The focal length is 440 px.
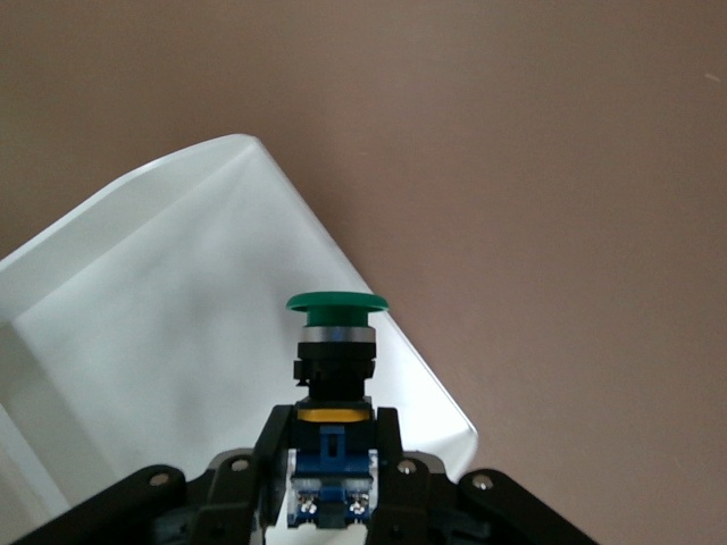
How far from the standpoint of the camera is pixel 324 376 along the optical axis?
148mm

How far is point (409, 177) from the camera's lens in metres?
0.38

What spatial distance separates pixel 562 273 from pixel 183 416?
1.034 ft

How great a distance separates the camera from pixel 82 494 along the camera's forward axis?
0.979ft

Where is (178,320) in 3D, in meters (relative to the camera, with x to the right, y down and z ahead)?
(-0.131, 0.033, 0.307)

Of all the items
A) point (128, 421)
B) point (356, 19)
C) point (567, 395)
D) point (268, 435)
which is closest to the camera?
point (268, 435)

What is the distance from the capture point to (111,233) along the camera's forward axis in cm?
29.3

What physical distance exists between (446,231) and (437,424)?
0.528 feet

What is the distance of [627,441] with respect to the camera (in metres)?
0.36

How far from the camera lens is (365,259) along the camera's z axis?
1.235 feet

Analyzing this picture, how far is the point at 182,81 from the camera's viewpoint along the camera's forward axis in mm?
395

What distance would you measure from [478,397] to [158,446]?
9.69 inches

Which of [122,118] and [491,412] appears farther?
[122,118]

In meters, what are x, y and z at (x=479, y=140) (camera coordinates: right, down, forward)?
(0.098, -0.116, 0.379)

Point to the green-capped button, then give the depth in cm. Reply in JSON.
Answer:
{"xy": [334, 386], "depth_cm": 14.8}

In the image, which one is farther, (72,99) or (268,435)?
(72,99)

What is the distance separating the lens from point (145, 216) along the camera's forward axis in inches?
11.93

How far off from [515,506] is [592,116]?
1.219 ft
